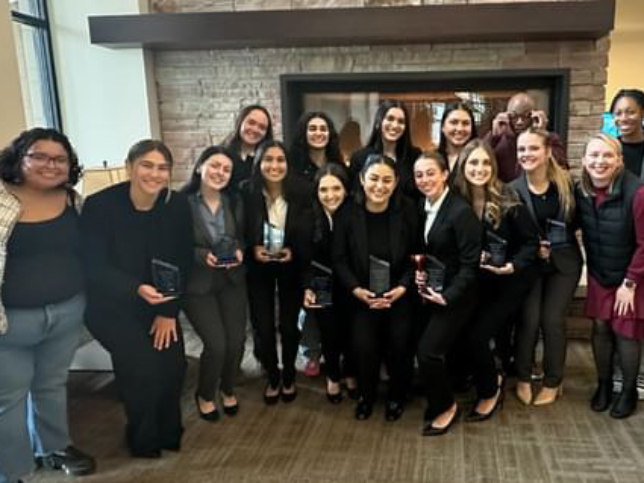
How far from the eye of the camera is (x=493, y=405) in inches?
101

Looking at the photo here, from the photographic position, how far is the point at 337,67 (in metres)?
3.85

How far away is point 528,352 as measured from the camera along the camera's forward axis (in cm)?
261

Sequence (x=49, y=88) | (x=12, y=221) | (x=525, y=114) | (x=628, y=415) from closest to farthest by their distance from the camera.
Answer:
(x=12, y=221) < (x=628, y=415) < (x=525, y=114) < (x=49, y=88)

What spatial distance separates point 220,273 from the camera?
104 inches

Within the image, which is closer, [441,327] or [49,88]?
[441,327]

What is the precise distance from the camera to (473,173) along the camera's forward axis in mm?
2313

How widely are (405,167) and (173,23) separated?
2.04m

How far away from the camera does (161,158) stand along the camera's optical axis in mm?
2286

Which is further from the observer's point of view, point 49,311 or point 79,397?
point 79,397

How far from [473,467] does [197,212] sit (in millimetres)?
1697

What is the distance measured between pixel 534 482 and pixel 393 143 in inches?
70.0

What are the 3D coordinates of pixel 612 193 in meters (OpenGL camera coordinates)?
(1.37, 0.23, -2.24)

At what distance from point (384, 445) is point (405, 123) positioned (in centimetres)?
164

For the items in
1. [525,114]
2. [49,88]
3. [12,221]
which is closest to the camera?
[12,221]

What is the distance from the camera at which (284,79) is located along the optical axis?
3.94 metres

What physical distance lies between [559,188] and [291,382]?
68.1 inches

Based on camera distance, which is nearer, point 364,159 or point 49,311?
point 49,311

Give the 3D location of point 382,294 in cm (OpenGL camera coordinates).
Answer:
(31, -25, -245)

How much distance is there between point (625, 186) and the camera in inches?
87.7

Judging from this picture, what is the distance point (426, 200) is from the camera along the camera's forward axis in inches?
95.9

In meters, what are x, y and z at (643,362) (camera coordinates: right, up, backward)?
(1.79, -0.68, -2.65)

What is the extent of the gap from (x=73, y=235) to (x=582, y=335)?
3.05m
